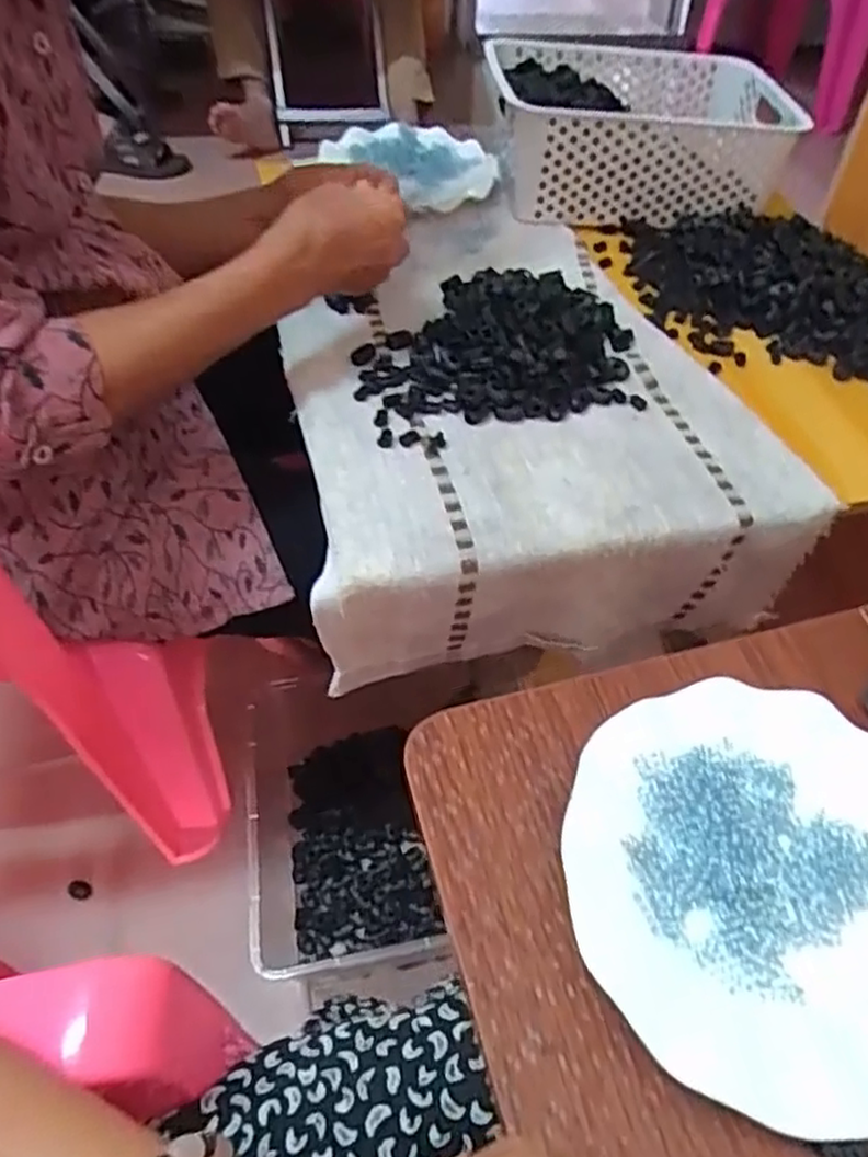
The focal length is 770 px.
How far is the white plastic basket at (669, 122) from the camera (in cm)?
83.2
